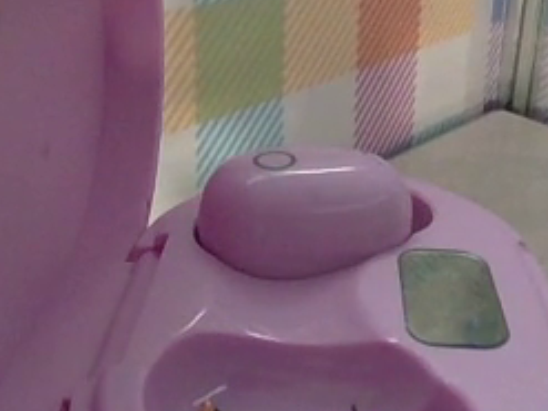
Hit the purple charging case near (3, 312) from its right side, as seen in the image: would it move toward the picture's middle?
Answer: no
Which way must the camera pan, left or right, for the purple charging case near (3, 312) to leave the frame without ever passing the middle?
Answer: right
